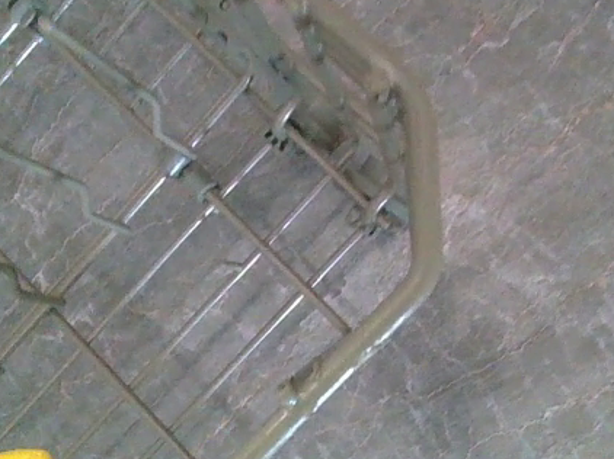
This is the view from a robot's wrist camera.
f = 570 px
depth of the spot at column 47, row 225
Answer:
30.2 centimeters.
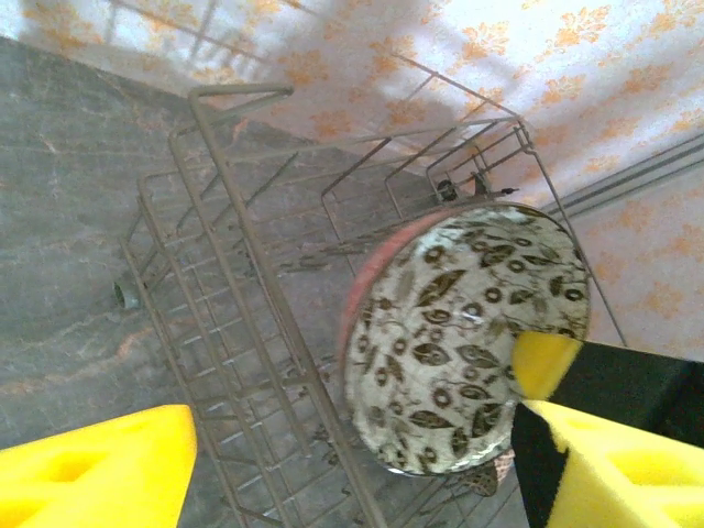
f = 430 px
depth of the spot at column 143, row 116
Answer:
44.4 centimeters.
